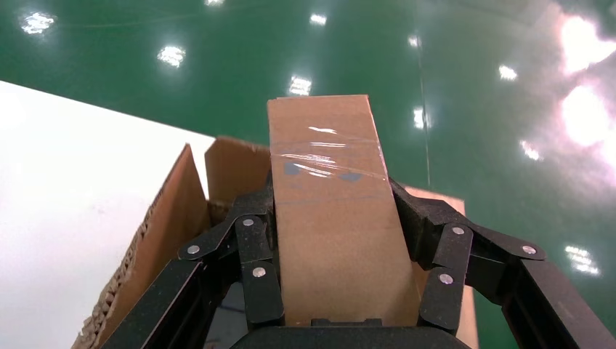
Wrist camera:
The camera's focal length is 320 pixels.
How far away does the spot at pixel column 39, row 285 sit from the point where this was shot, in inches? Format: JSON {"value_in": 17.0}
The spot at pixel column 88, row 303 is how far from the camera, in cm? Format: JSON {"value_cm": 43.1}
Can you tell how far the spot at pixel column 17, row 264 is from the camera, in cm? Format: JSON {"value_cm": 43.8}
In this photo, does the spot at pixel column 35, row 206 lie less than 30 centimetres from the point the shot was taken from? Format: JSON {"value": false}
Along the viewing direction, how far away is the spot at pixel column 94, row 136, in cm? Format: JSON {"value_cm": 55.1}
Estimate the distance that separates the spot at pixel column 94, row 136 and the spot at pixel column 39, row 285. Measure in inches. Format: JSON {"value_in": 9.9}
